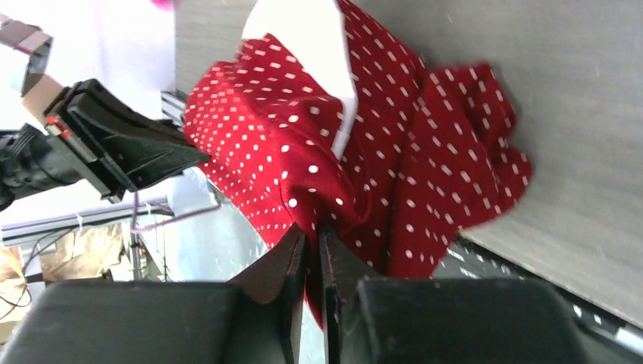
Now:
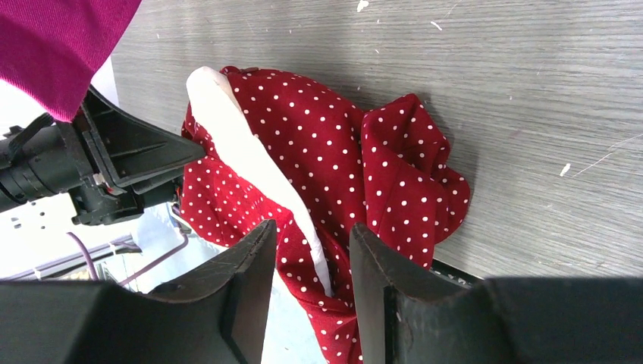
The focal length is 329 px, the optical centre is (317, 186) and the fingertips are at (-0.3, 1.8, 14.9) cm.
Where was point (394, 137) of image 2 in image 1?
[459, 97]
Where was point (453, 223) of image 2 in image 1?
[508, 203]
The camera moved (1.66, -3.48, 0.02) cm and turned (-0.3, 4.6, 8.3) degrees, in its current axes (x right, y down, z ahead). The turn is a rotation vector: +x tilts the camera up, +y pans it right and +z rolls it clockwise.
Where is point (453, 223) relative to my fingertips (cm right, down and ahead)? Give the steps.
In image 1: (508, 203)
Lens distortion: small
Corrected for the turn = (508, 203) rotated by (0.3, -4.6, -8.3) degrees = (475, 176)
Parallax in y = 176 - 223 = -47 px
Pixels from centre = 176 - 186 = -10 px
Depth = (focal length * move down - pixels from centre * move ahead) / parallax = (329 * (-3.48) - (-10) * 0.02) / (-47) = (-1144.92 - (-0.2)) / (-47) = -1144.72 / (-47) = 24.4 cm
Right of the camera = (x - centre x) * depth / focal length = (453 - 317) * 24.4 / 329 = 10.1 cm
Down from the camera = (y - centre y) * depth / focal length = (223 - 186) * 24.4 / 329 = 2.7 cm
Offset = (right, down, depth) - fingertips = (10.1, 2.7, 24.4) - (-0.3, 1.8, 14.9) = (10.4, 0.9, 9.5) cm
Would the fingertips close on that exact spot? no
